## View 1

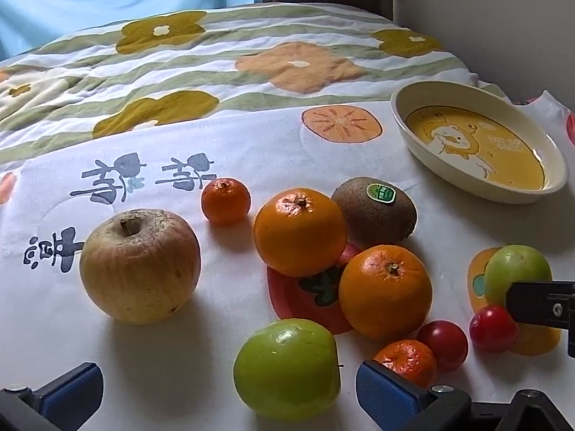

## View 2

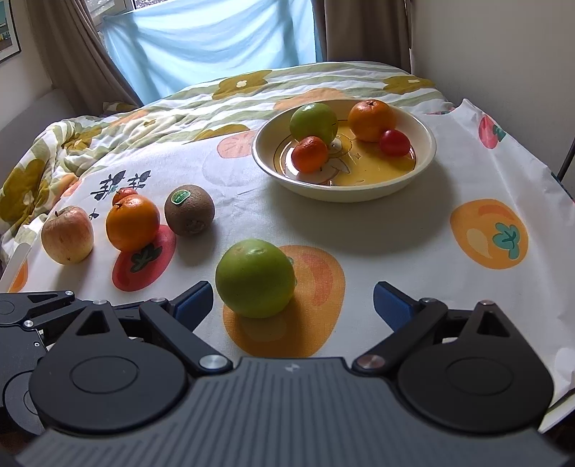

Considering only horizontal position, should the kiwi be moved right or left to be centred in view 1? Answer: left
